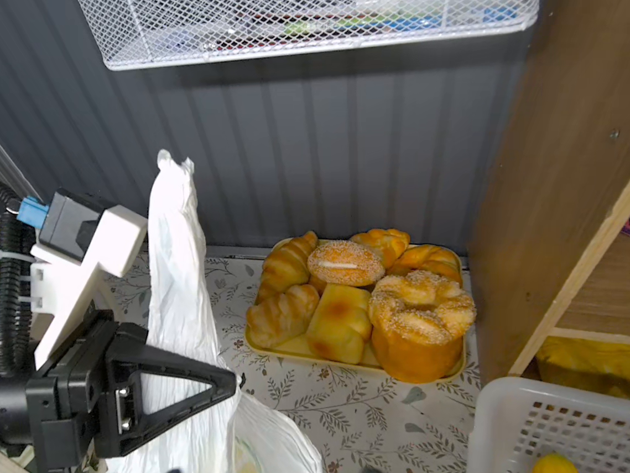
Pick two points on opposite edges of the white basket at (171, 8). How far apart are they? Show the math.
Actual span ≈ 38.4 cm
Edges: (83, 11), (537, 11)
Span in the image = 537 - 83 = 454 px
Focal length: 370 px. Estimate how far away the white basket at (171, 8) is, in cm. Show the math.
Distance from the camera = focal length · actual span / span in the image = 370 · 38.4 / 454 = 31.3 cm
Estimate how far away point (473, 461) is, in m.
0.32
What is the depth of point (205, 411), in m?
0.25
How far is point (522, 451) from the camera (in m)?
0.39
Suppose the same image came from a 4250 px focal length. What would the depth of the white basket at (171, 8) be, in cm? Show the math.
Distance from the camera = focal length · actual span / span in the image = 4250 · 38.4 / 454 = 359.5 cm
